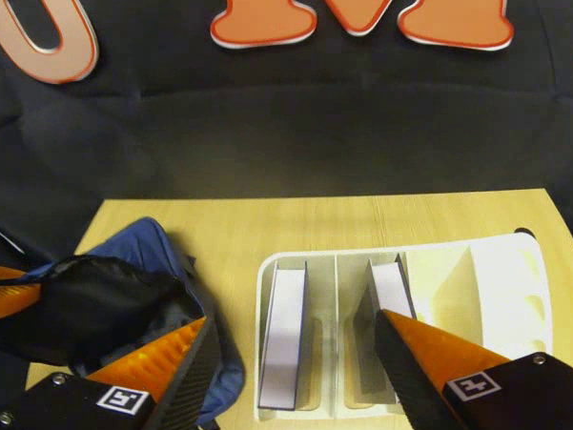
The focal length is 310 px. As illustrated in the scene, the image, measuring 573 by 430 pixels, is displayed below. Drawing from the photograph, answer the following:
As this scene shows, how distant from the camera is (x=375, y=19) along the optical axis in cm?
26.8

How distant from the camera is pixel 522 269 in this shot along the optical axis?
0.979 feet

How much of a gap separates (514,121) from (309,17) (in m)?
0.384

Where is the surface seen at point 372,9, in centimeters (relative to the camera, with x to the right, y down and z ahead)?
(9.7, -25.3, 25.5)

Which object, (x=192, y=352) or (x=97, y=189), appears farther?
(x=97, y=189)

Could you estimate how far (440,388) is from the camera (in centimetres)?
7.6

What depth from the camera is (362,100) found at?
394 mm

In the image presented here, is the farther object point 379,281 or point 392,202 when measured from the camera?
point 392,202

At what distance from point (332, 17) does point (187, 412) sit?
0.393 m

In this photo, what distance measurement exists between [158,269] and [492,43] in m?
0.616

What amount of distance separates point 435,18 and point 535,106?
262mm

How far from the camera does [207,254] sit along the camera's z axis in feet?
1.924

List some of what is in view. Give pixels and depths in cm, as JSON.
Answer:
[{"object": "white bookshelf", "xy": [510, 288], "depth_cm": 29.2}, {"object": "desk", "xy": [337, 221], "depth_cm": 60.3}]

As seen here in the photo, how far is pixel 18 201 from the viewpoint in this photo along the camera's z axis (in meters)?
0.600

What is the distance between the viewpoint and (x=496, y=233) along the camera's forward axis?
0.536m

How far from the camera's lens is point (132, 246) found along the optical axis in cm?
48.7

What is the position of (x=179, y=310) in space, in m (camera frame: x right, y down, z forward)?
(-0.158, 0.165, 0.422)

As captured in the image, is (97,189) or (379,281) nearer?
(379,281)
